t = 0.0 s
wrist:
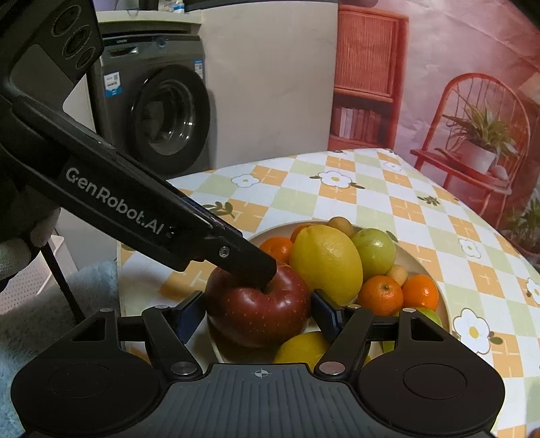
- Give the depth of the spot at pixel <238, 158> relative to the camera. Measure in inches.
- 50.8in
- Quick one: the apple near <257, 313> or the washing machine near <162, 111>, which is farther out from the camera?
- The washing machine
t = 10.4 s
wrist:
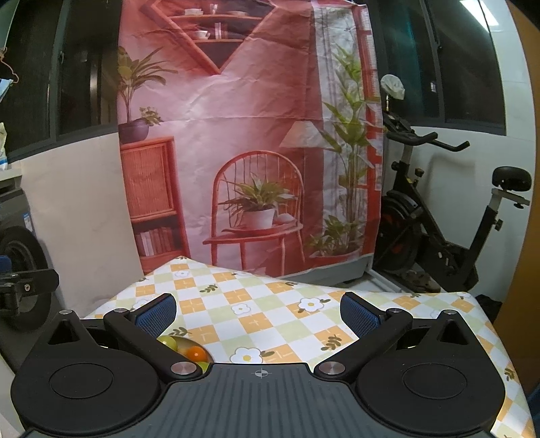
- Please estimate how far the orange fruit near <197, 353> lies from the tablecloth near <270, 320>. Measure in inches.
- 7.1in
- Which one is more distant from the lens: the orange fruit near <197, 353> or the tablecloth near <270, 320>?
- The tablecloth
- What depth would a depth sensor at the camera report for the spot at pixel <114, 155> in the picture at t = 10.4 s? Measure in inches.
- 41.0in
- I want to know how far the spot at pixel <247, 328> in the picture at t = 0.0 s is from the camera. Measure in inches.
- 4.5in
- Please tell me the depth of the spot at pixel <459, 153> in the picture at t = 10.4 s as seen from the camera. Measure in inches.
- 40.6in
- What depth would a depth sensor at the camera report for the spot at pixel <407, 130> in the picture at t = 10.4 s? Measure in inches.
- 45.3in
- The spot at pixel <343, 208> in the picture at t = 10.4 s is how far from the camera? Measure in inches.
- 48.0in
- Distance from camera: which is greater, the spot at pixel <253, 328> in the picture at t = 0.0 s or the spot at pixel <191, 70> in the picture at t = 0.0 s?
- The spot at pixel <191, 70> in the picture at t = 0.0 s
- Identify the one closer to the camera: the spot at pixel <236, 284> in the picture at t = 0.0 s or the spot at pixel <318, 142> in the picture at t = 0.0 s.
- The spot at pixel <236, 284> in the picture at t = 0.0 s
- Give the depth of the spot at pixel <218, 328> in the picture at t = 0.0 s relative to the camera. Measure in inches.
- 4.8in
